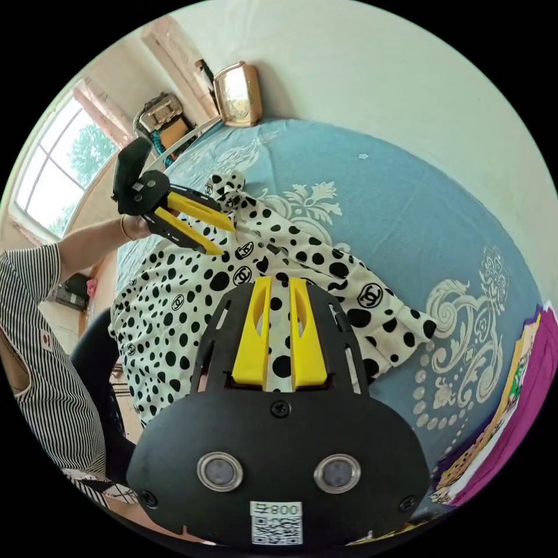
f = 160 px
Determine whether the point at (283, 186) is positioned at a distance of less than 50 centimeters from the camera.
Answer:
Yes
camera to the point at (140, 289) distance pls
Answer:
0.359 meters
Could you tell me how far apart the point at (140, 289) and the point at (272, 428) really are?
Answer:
0.508 meters
